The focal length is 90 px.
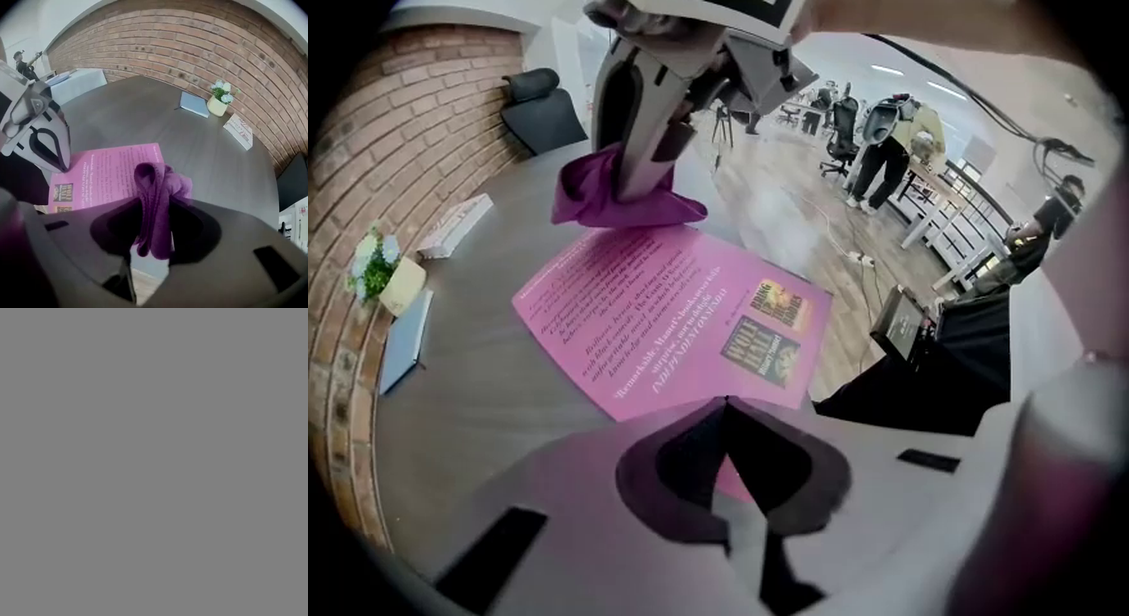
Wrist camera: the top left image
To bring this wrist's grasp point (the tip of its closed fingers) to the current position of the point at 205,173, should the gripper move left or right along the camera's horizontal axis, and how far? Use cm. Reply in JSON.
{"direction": "right", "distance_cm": 14.6}

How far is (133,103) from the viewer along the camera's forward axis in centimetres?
34.5

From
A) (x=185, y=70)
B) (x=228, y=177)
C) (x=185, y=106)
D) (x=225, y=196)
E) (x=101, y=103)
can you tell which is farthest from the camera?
(x=185, y=70)

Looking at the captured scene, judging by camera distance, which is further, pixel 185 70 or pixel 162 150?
pixel 185 70

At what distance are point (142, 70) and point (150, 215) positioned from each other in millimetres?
882

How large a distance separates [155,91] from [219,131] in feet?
1.274

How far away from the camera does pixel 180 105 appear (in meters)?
0.384

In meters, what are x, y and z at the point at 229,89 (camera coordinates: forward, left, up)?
(0.287, -0.348, 0.298)

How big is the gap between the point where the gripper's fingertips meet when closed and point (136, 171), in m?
0.034

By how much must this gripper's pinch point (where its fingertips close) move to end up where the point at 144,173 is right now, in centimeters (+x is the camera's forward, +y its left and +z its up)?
(0.3, 0.7, 2.7)

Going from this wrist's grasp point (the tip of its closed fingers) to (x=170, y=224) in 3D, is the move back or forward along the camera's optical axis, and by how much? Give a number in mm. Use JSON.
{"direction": "back", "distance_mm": 26}

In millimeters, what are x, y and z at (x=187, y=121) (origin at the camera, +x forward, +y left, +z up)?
(333, -132, 128)

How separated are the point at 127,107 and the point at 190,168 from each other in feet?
1.024

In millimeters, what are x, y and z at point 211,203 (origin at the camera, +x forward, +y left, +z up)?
(185, -143, -122)

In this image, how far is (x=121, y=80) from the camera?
0.487 meters

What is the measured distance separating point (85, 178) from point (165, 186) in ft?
0.482

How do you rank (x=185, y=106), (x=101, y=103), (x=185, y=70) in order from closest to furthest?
(x=101, y=103) → (x=185, y=106) → (x=185, y=70)

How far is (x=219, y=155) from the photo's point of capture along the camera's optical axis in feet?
0.893

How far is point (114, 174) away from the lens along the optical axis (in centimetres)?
15.6

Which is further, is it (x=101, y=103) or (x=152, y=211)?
(x=101, y=103)

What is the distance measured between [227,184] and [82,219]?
1.165ft

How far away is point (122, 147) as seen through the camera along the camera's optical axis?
0.623ft

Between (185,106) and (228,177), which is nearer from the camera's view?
(228,177)

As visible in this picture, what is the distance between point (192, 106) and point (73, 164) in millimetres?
502

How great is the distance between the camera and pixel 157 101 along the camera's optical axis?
381mm

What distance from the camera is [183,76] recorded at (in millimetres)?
481

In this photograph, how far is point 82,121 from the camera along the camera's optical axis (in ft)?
0.830
